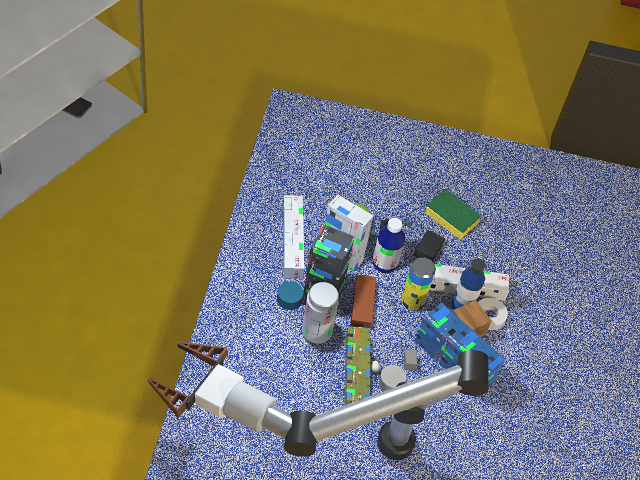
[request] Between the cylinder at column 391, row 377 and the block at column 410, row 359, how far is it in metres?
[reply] 0.07 metres
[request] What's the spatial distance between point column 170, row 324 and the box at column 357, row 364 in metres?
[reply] 0.96 metres
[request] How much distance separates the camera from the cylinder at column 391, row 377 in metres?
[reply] 2.21 metres
